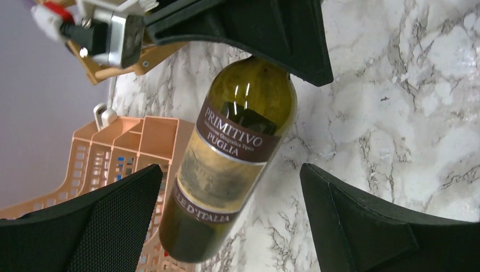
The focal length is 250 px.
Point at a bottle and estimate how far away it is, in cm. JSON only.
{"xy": [249, 109], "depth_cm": 17.6}
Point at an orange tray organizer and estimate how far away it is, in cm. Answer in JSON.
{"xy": [115, 144], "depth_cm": 44.9}
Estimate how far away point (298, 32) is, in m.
0.16
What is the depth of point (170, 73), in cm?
52.1
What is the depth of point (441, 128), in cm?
27.1
